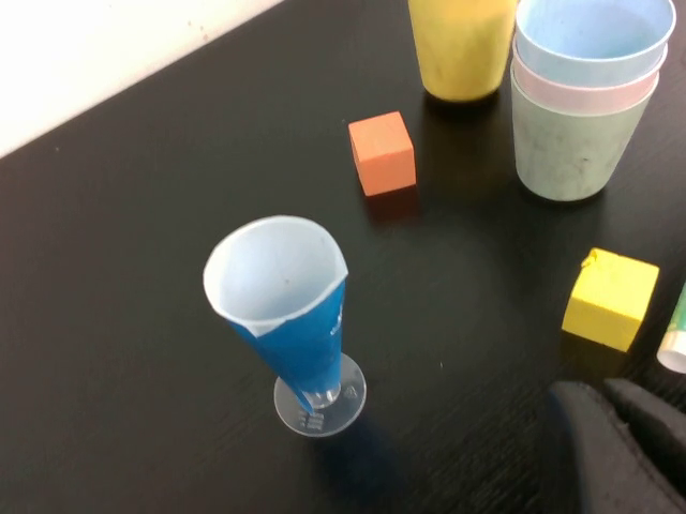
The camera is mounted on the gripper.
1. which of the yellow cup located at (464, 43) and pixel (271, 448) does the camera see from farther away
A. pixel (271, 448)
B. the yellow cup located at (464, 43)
B.
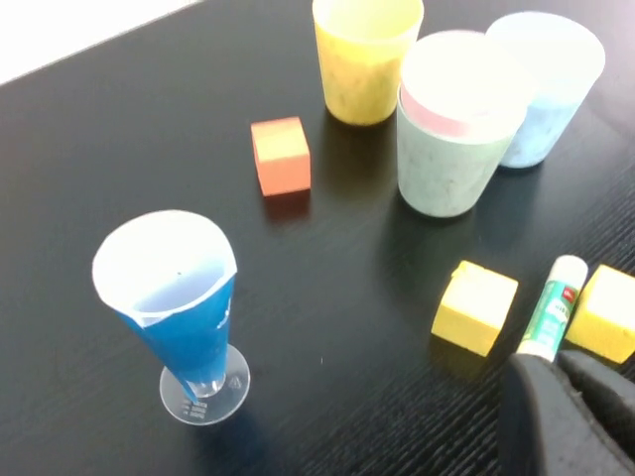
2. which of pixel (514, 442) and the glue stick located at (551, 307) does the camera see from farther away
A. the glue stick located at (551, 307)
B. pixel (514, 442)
A.
